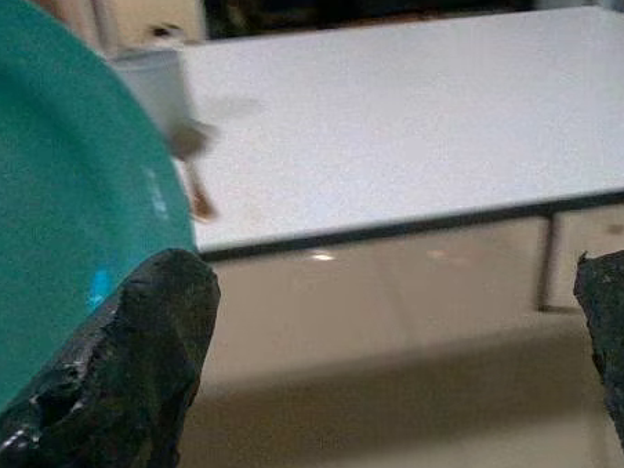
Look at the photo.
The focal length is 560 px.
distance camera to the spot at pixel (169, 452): 8 cm
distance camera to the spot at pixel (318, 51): 84 cm
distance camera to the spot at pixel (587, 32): 82 cm
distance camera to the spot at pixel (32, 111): 21 cm
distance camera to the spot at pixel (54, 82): 21 cm
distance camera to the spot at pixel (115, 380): 7 cm
